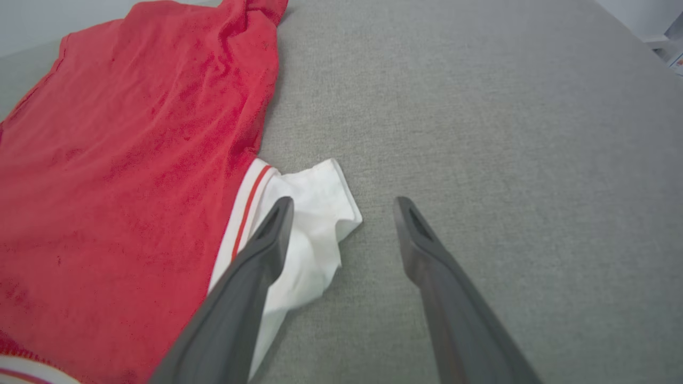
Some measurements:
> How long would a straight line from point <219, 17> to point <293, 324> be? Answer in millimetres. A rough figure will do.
~313 mm
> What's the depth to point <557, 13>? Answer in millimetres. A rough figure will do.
~258 mm
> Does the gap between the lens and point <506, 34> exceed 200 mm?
yes
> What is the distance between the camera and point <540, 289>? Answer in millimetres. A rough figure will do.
~142 mm
